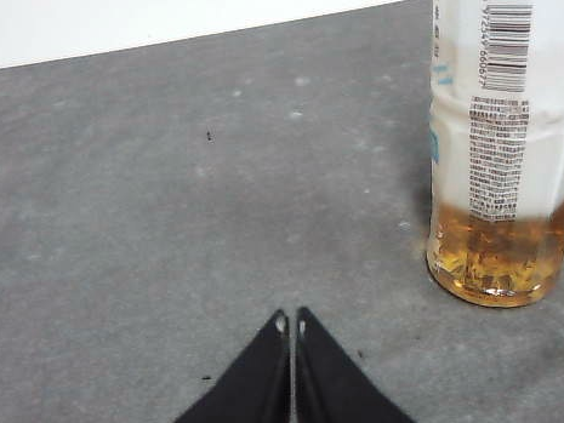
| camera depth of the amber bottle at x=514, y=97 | 21.1 cm. |
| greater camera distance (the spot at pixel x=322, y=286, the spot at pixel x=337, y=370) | The spot at pixel x=322, y=286. |
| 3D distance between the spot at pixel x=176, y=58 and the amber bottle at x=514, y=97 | 48.2 cm. |
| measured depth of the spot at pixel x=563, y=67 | 20.0 cm. |
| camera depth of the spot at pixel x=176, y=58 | 62.4 cm. |
